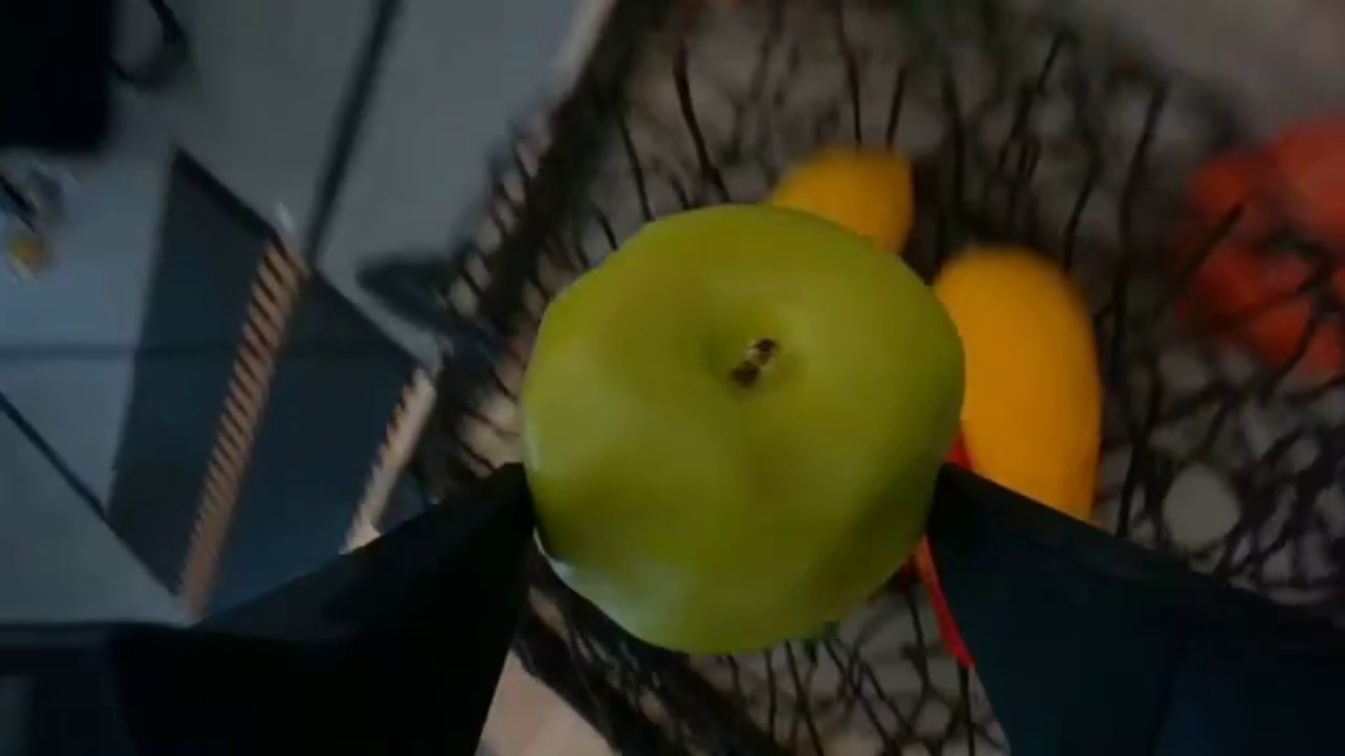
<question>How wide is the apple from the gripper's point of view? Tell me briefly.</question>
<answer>In reality, the apple is 6.1 centimeters wide.</answer>
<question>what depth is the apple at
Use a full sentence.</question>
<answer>The camera's distance to the apple comes out to 8.9 centimeters.</answer>
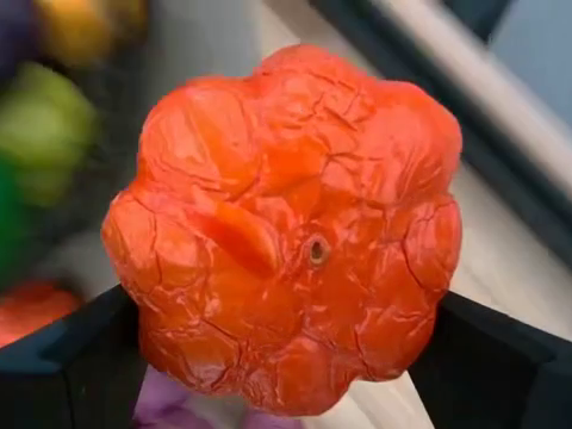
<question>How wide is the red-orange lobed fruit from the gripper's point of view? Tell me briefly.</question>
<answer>In reality, the red-orange lobed fruit is 6.6 centimeters wide.</answer>
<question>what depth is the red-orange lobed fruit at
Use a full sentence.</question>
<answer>The camera's distance to the red-orange lobed fruit comes out to 7.1 centimeters.</answer>
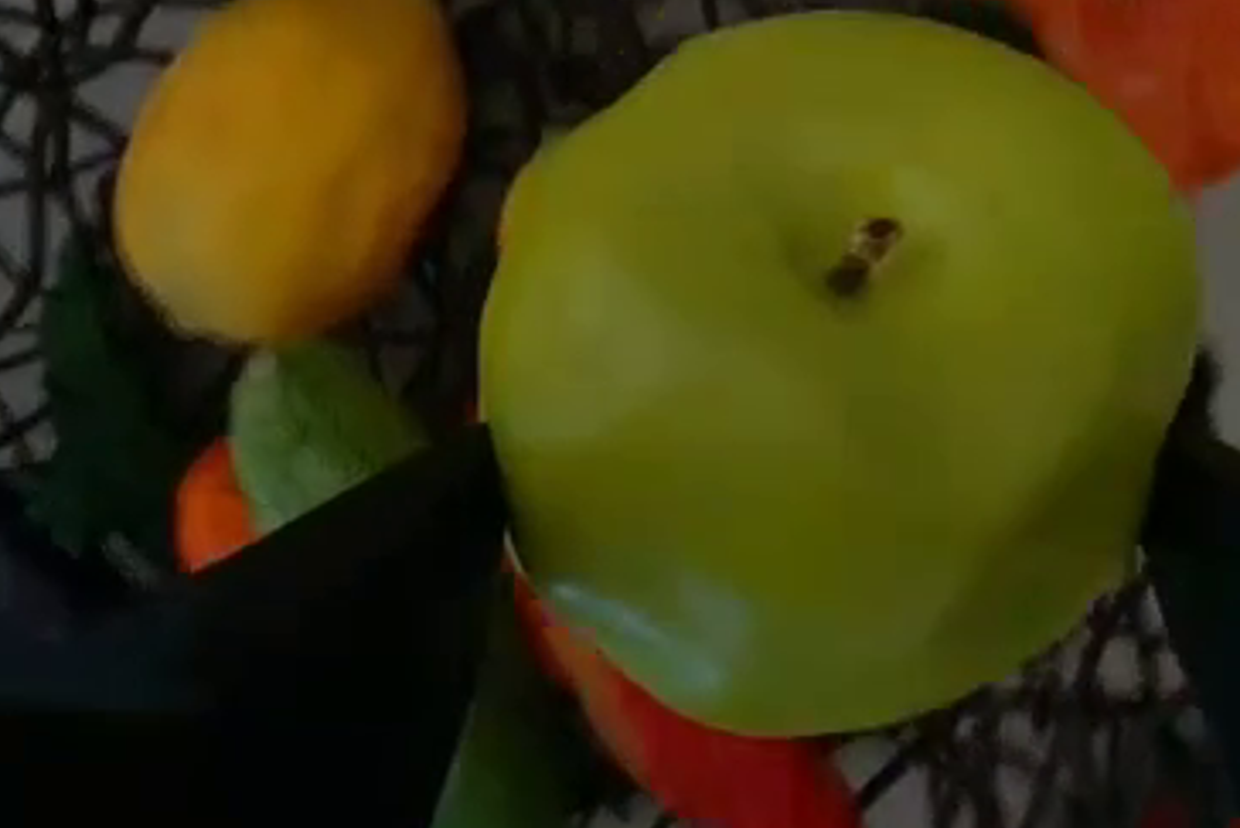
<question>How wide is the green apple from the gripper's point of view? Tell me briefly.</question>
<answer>In reality, the green apple is 6.4 centimeters wide.</answer>
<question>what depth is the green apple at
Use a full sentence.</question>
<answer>The camera's distance to the green apple comes out to 8.9 centimeters.</answer>
